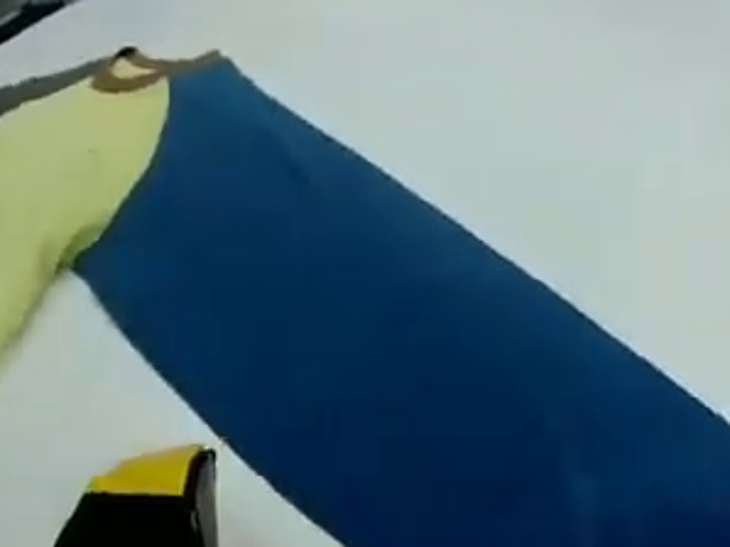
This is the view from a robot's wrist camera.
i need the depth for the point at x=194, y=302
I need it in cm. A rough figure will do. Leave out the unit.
20
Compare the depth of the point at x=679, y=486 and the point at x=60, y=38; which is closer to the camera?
point at x=679, y=486
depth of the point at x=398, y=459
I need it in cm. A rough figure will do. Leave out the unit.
14
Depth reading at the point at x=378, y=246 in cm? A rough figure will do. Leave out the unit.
20
